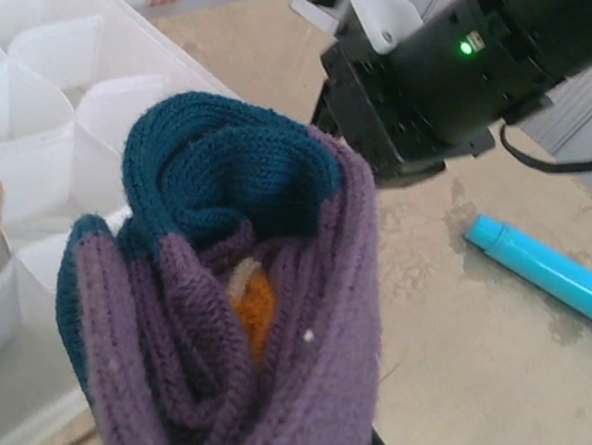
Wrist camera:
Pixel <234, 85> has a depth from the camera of 20 inches.
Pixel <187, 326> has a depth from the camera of 3 inches.
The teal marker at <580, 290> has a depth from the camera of 18 inches.
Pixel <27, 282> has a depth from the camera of 10 inches.
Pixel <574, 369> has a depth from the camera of 18 inches.
